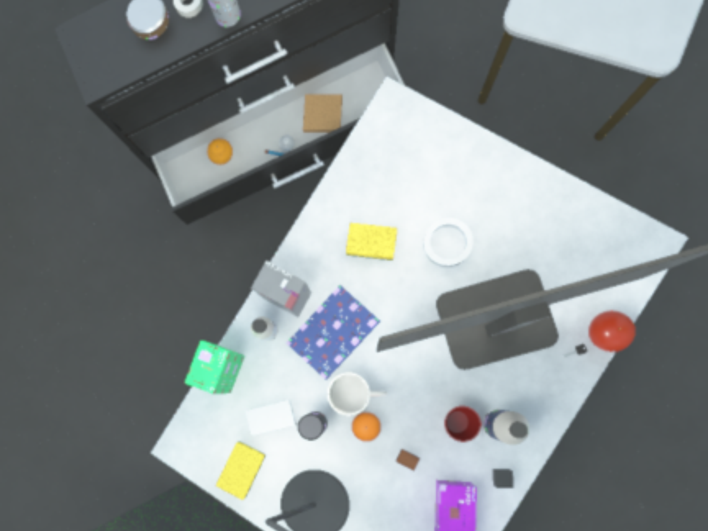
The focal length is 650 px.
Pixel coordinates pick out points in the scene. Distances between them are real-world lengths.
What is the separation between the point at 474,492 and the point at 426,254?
49.7cm

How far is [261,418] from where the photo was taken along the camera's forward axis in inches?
53.29

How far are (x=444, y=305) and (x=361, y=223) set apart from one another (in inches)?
9.79

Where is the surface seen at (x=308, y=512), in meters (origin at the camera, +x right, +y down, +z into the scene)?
(-0.094, 0.520, 1.327)

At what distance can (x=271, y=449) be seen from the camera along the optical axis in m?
1.369

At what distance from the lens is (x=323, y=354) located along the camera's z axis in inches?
54.83

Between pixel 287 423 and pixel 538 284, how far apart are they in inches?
23.57

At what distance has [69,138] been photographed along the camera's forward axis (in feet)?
7.440

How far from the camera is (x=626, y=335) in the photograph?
4.371 feet

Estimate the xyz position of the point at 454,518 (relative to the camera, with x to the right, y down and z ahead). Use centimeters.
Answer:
(19.8, 49.9, 126.9)

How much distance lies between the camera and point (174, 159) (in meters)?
1.877

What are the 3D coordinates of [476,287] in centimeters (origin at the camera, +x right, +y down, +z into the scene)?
(25.3, 5.0, 141.8)

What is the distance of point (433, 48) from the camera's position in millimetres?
2297

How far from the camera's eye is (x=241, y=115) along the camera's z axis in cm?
183.2

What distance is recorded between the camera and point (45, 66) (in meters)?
2.319
